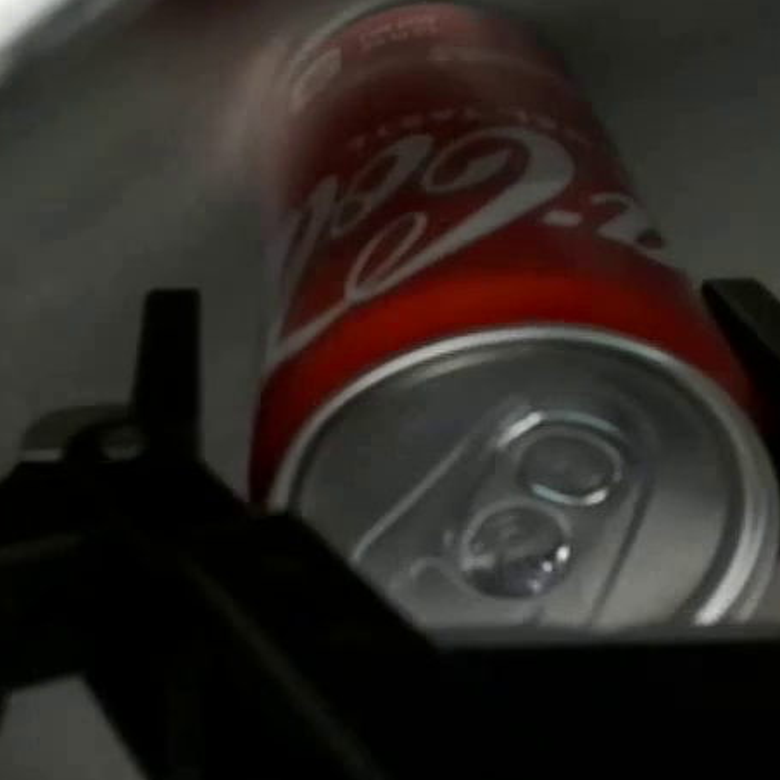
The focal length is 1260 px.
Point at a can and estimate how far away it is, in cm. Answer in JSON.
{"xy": [466, 209], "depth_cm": 14.6}
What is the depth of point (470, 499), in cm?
13.7
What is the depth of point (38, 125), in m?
0.230
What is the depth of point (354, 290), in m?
0.141
